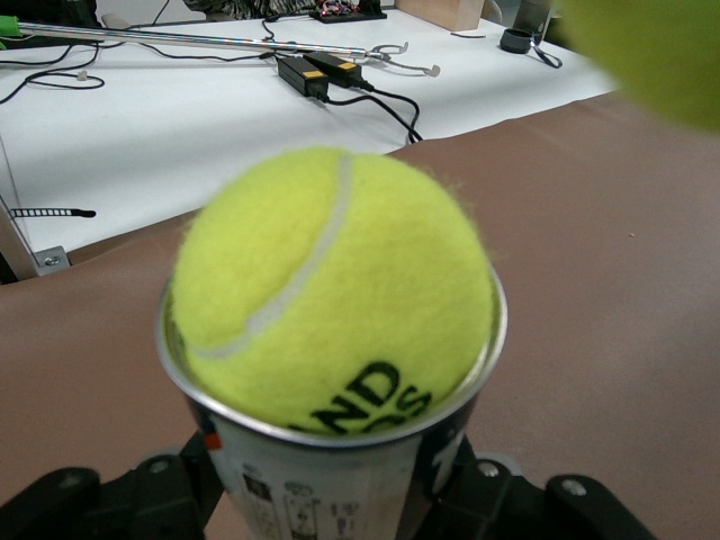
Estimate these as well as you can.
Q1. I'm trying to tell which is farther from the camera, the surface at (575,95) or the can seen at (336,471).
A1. That would be the surface at (575,95).

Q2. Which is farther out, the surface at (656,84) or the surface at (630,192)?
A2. The surface at (630,192) is more distant.

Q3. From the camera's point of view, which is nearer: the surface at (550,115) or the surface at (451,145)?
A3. Going with the surface at (451,145).

